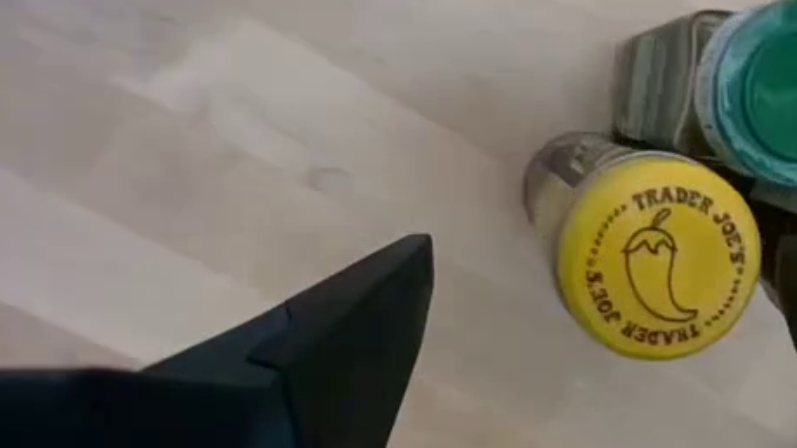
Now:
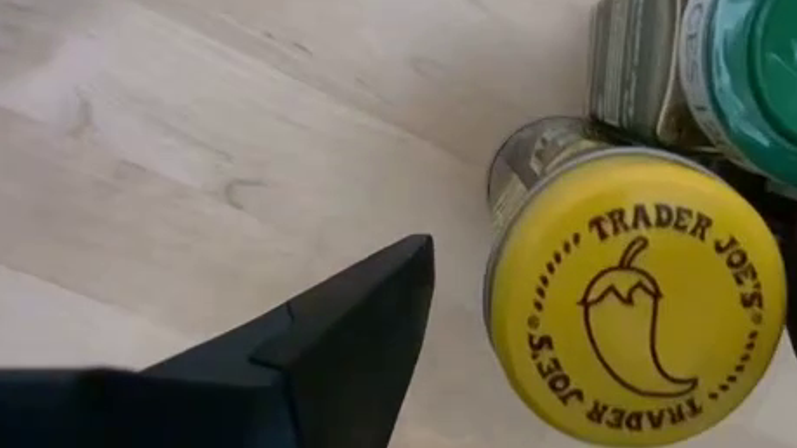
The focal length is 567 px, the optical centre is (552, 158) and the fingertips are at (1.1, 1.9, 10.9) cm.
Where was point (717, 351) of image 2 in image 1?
[712, 292]
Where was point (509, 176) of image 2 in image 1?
[548, 175]
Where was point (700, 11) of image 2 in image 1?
[711, 62]
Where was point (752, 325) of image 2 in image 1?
[737, 275]
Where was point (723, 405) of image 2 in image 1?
[714, 331]
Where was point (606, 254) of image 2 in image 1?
[642, 218]
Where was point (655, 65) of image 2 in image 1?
[674, 95]
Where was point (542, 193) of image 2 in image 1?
[598, 175]
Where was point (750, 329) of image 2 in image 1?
[735, 277]
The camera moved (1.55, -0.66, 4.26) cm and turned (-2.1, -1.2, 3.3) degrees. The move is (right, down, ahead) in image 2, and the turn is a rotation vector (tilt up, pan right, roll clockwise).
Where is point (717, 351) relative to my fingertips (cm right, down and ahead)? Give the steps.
In image 1: (712, 292)
Lens distortion: small
Corrected for the turn = (712, 292) rotated by (2.1, 1.2, -3.3) degrees = (730, 261)
Disparity in y = 261 − 351 = -90 px
Pixels from centre = 261 − 158 = 103 px
Depth = (focal length × move down − pixels from centre × move ahead) / disparity = (567 × (-0.66) − 103 × 4.26) / (-90) = (-374.22 − 438.78) / (-90) = -813 / (-90) = 9.0 cm
Right of the camera = (x − centre x) × depth / focal length = (717 − 552) × 9.0 / 567 = 2.6 cm
Down from the camera = (y − centre y) × depth / focal length = (351 − 158) × 9.0 / 567 = 3.1 cm
Offset = (right, down, depth) − fingertips = (2.6, 3.1, 9.0) − (1.1, 1.9, 10.9) = (1.5, 1.2, -1.9) cm
Would closing now pinch that exact spot? yes
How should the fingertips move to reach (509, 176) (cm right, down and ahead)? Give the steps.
In image 1: (548, 175)
Lens distortion: small
Corrected for the turn = (548, 175) rotated by (2.1, 1.2, -3.3) degrees = (560, 154)
Disparity in x = 560 − 509 = 51 px
Pixels from centre = 560 − 552 = 8 px
Depth = (focal length × move right − pixels from centre × move ahead) / disparity = (567 × 1.55 − 8 × 4.26) / 51 = (878.85 − 34.08) / 51 = 844.77 / 51 = 16.6 cm
Right of the camera = (x − centre x) × depth / focal length = (509 − 552) × 16.6 / 567 = -1.3 cm
Down from the camera = (y − centre y) × depth / focal length = (176 − 158) × 16.6 / 567 = 0.5 cm
Offset = (right, down, depth) − fingertips = (-1.3, 0.5, 16.6) − (1.1, 1.9, 10.9) = (-2.4, -1.4, 5.7) cm
Would closing now pinch that exact spot? no
